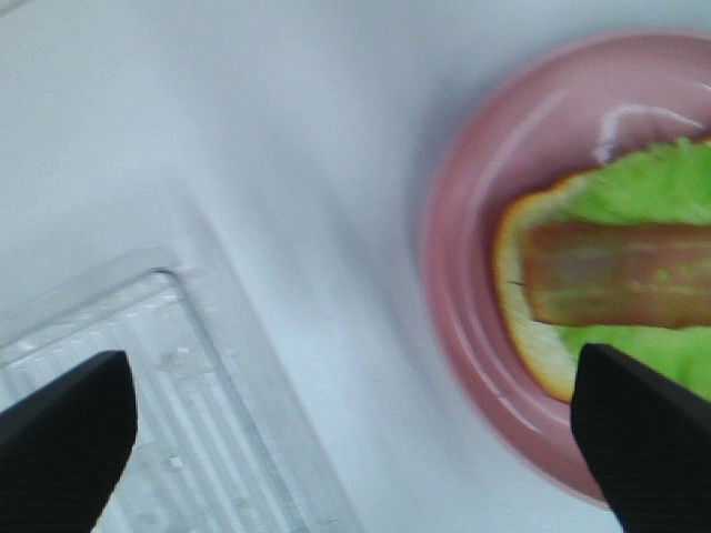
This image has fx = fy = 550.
Question: By how much should the gripper move forward to bring its tips level with the brown bacon strip? Report lengths in centimeters.
Answer: 11.2

Question: If we only count the gripper's forward direction, how far is the plate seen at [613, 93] from the fingertips? Report lengths in centimeters.
Answer: 15.8

Question: Left or right of the gripper: the plate?
Answer: right

Question: Using the camera on my hand, how far up or down is the plate from where I point? Report lengths in centimeters. Use signs: + is down.
Answer: -4.6

Question: how much do we shift the wrist sideways to center the fingers on the brown bacon strip
Report lengths in centimeters. Count right as positive.
Answer: 10.2

